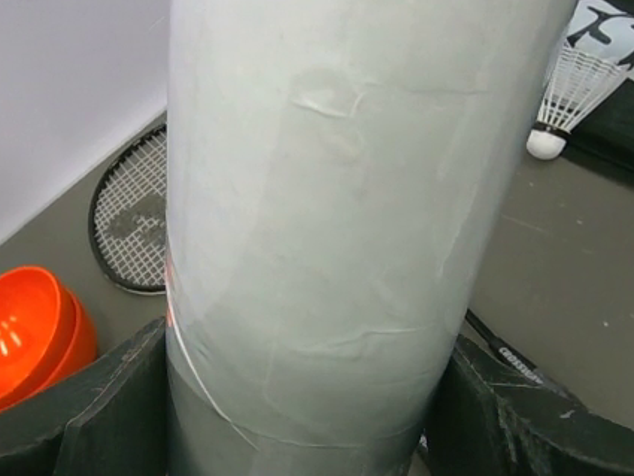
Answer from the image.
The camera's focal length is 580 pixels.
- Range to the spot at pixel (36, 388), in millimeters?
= 408
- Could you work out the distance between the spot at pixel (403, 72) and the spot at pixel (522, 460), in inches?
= 2.1
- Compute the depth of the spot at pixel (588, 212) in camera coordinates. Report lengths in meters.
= 0.404
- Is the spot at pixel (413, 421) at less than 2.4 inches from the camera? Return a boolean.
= false
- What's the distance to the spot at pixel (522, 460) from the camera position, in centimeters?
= 7.8
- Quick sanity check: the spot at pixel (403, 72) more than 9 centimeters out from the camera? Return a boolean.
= false
